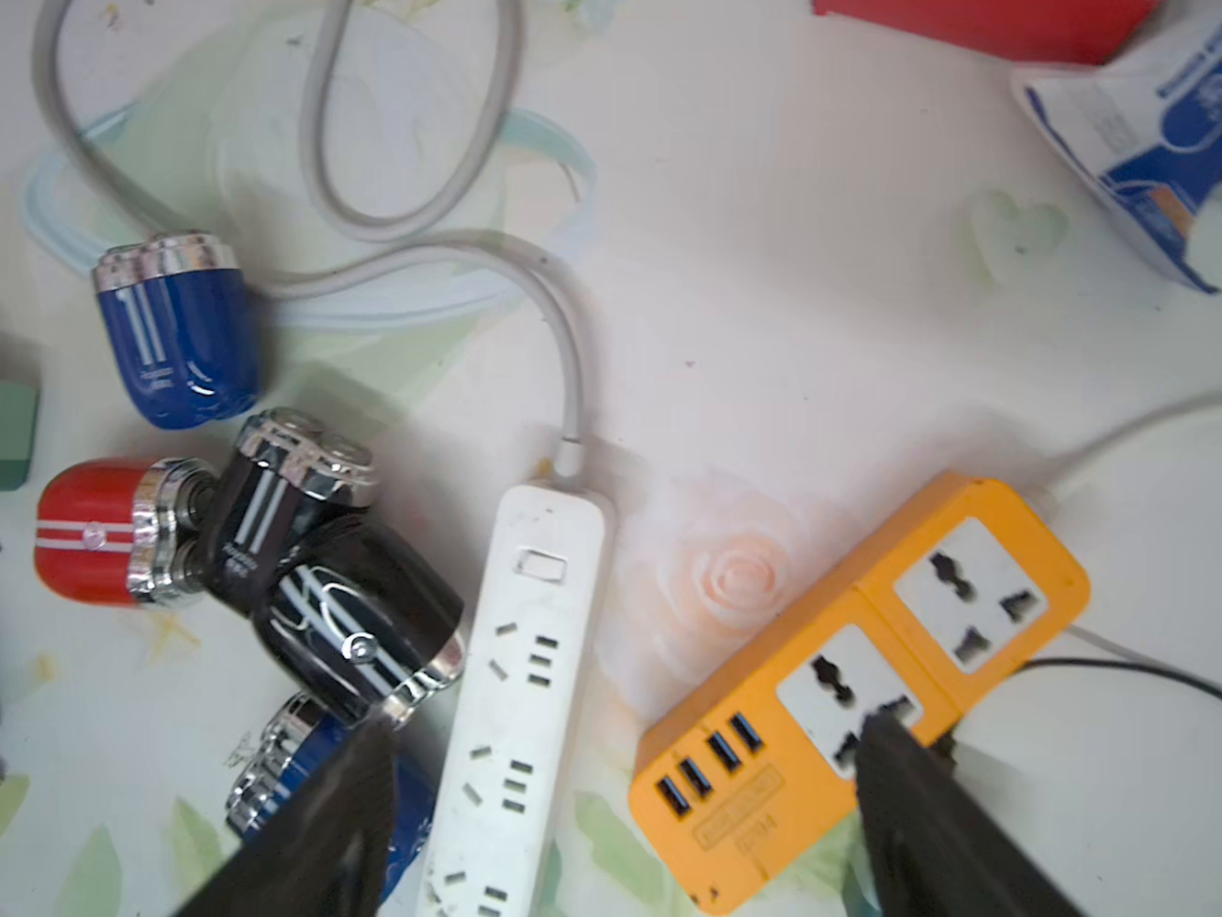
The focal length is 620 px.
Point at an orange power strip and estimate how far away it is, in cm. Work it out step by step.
Pixel: (949, 598)
Opposite edges: (656, 850), (1038, 519)
Apparent size = sqrt((1038 - 656)^2 + (850 - 519)^2) = 505 px
Real size: about 16.1 cm
Depth = focal length * real size / apparent size = 620 * 16.1 / 505 = 19.8 cm
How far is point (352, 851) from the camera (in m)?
0.078
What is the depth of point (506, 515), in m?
0.226
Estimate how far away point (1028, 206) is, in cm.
23.3
